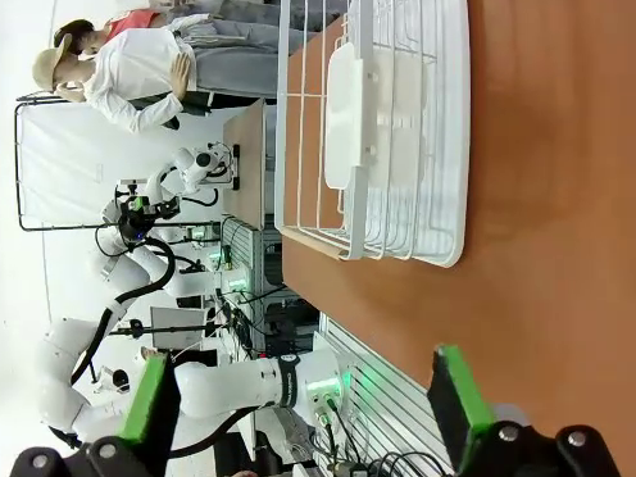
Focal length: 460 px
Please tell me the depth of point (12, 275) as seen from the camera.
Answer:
3.15 metres.
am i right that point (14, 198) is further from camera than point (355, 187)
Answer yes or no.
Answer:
Yes.
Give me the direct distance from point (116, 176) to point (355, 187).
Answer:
3.31 metres.
